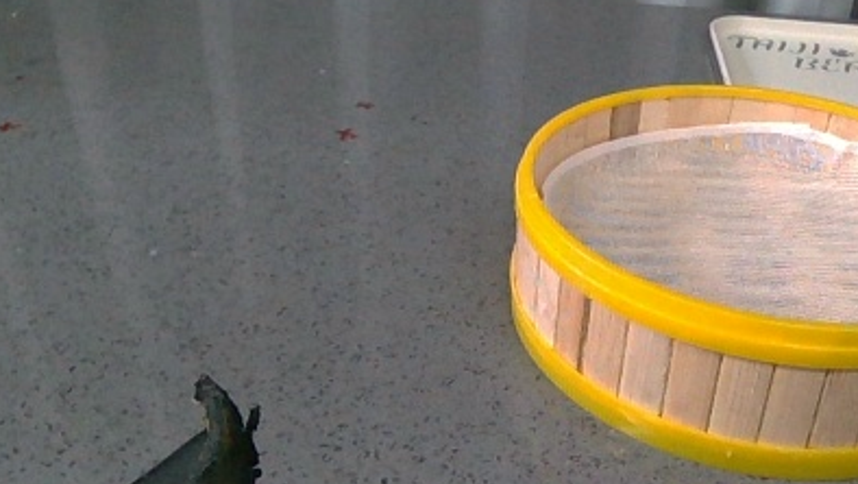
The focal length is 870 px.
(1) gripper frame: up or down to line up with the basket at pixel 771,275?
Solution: down
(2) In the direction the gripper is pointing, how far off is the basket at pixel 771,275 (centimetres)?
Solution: 24.7
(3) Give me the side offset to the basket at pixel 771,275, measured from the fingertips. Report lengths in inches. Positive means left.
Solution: -3.8
